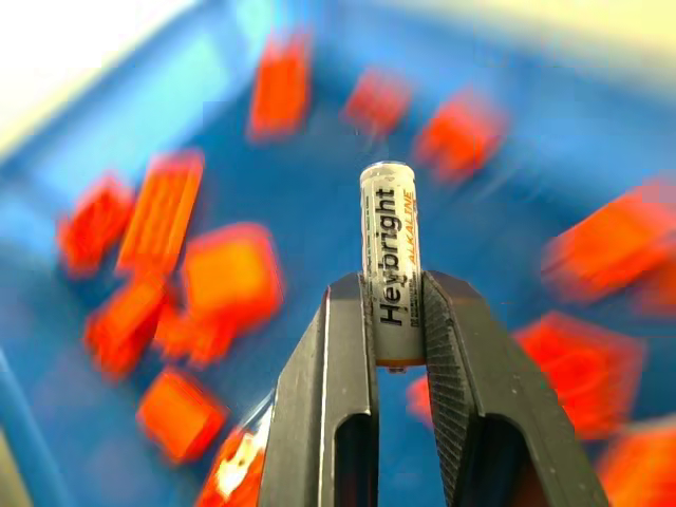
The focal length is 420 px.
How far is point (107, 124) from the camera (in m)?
0.24
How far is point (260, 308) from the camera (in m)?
0.19
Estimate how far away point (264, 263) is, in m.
0.20
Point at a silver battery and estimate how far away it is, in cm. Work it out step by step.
Position in the image: (391, 248)
Endpoints: (362, 266), (418, 263)
Apparent size = sqrt((418 - 362)^2 + (266 - 263)^2) = 56 px
True size: about 1.3 cm
Depth = focal length * true size / apparent size = 420 * 1.3 / 56 = 9.8 cm
